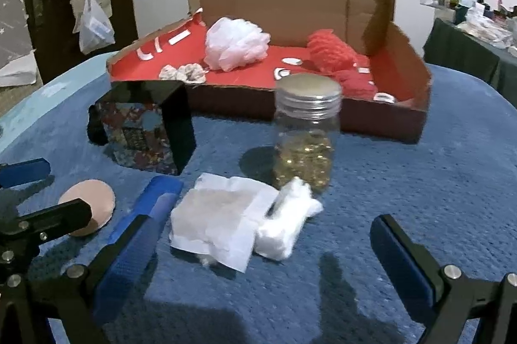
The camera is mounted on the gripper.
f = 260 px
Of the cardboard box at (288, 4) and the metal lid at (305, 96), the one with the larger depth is the cardboard box.
